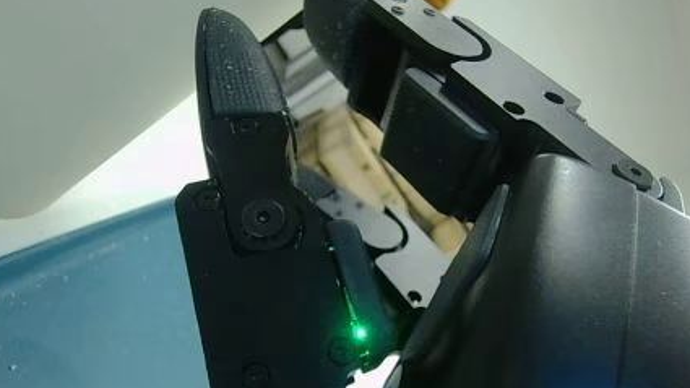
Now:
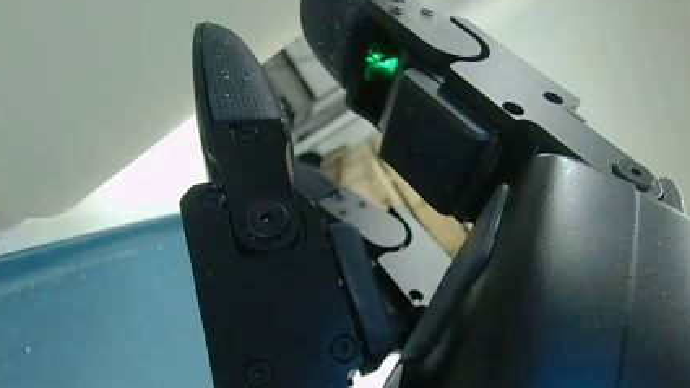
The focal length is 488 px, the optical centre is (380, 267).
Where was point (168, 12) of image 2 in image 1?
out of view
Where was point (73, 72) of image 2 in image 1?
[45, 60]
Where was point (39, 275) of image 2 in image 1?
[19, 282]
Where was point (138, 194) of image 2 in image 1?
[118, 181]
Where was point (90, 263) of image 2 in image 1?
[72, 264]
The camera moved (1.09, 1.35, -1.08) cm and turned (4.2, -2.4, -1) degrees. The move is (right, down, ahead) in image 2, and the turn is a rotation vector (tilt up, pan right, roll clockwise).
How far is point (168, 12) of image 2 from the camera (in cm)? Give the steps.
Same point in image 1: out of view, so can't triangulate
Depth by eye ~ 16.1 cm
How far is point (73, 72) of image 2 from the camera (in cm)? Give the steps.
Same point in image 1: (45, 60)
Lens distortion: small
Without the rotation = (45, 60) rotated by (-4.2, 2.4, 1) degrees = (86, 101)
Parallax in y = 101 - 72 = 29 px
Pixels from centre = 101 - 267 = -166 px
Depth = (focal length * move down - pixels from centre * move ahead) / parallax = (488 * 1.35 - (-166) * (-1.08)) / 29 = (658.8 - 179.28) / 29 = 479.52 / 29 = 16.5 cm
